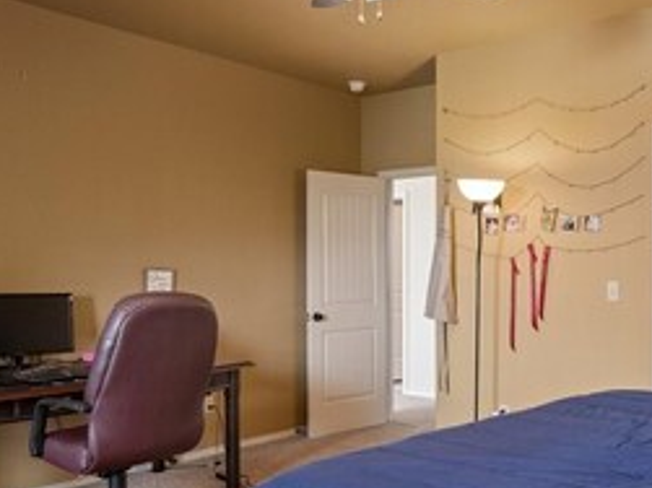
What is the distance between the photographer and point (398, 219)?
757 cm

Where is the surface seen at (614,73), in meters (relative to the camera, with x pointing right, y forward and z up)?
(1.63, 4.11, 0.95)

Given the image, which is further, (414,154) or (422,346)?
(422,346)

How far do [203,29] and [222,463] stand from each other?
8.64 ft

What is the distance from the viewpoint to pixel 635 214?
157 inches

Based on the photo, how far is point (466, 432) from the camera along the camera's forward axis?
2196 millimetres

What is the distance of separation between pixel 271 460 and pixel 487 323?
1.64 meters

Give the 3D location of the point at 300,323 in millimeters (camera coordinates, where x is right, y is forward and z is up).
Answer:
(-160, 5725, -594)

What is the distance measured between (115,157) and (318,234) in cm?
152

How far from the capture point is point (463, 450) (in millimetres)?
1965

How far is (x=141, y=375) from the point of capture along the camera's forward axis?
3.29 metres

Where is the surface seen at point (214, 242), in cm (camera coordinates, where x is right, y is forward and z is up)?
(-70, 522, 0)

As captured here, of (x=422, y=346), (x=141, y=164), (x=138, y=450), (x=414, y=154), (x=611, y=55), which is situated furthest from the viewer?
(x=422, y=346)

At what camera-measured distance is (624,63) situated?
4068 millimetres

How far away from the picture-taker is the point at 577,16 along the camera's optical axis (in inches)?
163

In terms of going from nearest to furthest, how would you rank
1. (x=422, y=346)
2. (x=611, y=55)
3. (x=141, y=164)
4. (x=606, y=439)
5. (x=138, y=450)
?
(x=606, y=439) → (x=138, y=450) → (x=611, y=55) → (x=141, y=164) → (x=422, y=346)

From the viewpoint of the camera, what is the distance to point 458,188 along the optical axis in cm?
475

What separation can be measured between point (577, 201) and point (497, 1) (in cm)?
121

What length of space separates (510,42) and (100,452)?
3230 millimetres

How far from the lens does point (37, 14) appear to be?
447 cm

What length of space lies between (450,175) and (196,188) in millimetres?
1655

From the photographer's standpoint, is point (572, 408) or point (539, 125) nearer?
point (572, 408)

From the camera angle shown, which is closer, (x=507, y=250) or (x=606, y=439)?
(x=606, y=439)
